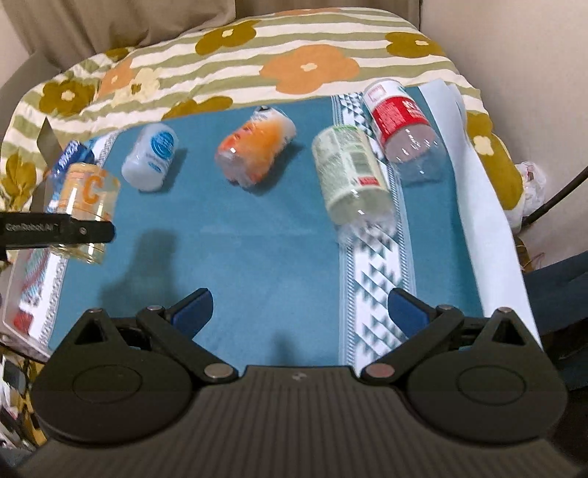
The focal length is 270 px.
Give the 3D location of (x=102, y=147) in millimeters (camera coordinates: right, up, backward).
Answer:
(-363, 146, -400)

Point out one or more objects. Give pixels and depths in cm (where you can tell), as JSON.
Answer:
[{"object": "blue cup", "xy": [68, 162]}, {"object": "green-label cup", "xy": [349, 177], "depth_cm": 22.5}, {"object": "flowered striped blanket", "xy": [257, 63], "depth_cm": 75.1}, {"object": "orange cup", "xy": [255, 147], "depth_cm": 27.0}, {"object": "white-blue cup", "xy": [153, 160], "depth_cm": 29.1}, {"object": "red-label cup", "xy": [401, 121], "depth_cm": 25.5}]

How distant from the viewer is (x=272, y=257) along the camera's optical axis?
0.266 meters

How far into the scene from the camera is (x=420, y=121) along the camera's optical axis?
25.0cm

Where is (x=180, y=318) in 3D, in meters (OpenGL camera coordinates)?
(-0.046, -0.036, -0.096)

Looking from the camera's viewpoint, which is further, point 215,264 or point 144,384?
point 215,264

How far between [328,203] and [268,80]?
2.042 feet

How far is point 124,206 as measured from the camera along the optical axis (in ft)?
1.065

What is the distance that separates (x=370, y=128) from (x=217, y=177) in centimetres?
20.2

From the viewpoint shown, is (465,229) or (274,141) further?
(274,141)

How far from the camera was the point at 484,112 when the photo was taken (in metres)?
0.489

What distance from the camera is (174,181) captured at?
32.9cm

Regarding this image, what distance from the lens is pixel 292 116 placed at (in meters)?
0.355

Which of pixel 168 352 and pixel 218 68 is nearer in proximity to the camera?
pixel 168 352

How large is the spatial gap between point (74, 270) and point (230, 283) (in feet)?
0.833

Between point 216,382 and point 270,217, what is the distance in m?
0.238

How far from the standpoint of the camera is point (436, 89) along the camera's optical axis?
0.334 meters

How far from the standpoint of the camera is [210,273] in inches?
10.47
